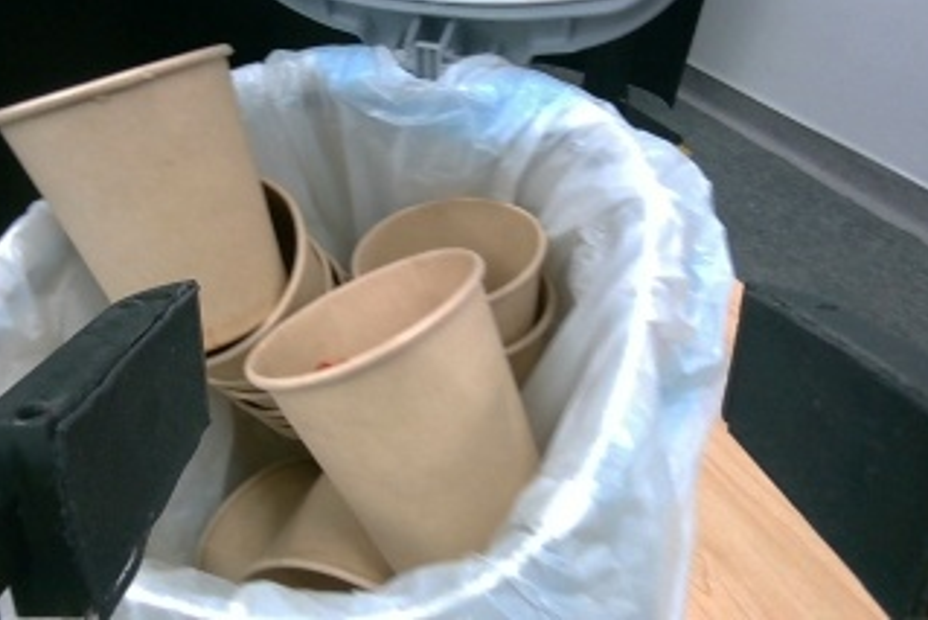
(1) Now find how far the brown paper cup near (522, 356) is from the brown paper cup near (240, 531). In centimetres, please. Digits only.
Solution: 15.0
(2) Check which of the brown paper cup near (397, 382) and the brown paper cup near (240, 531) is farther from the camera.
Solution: brown paper cup near (240, 531)
